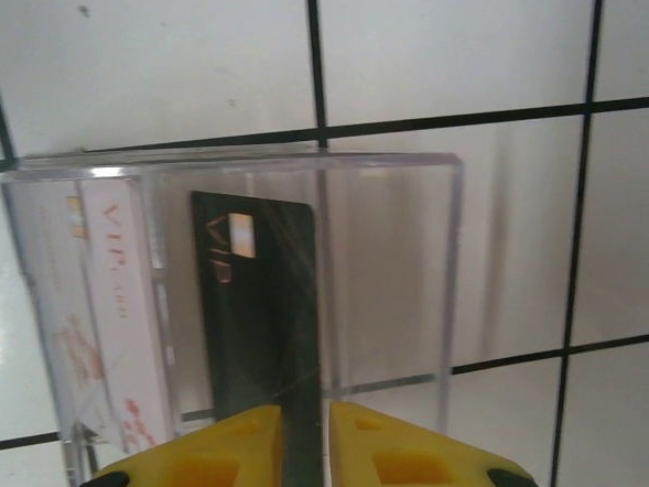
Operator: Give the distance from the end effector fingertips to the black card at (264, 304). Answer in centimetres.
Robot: approximately 3.1 cm
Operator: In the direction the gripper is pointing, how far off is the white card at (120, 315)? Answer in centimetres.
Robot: approximately 2.9 cm
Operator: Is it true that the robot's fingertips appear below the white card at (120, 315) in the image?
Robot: yes
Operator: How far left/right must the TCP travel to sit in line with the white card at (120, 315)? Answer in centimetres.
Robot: left by 4.9 cm
